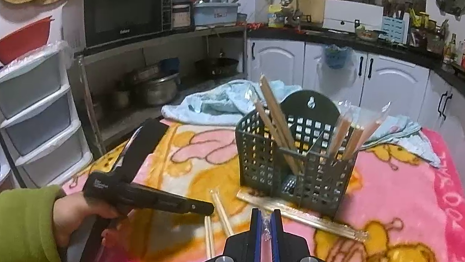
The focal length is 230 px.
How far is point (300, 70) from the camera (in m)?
1.476
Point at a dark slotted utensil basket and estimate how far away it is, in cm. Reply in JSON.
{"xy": [319, 189], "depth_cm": 32.5}
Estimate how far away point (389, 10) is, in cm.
139.4
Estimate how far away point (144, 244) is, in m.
0.284
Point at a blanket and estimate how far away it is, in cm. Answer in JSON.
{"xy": [412, 208], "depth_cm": 34.5}
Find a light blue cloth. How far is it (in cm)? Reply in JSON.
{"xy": [222, 105], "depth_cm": 62.5}
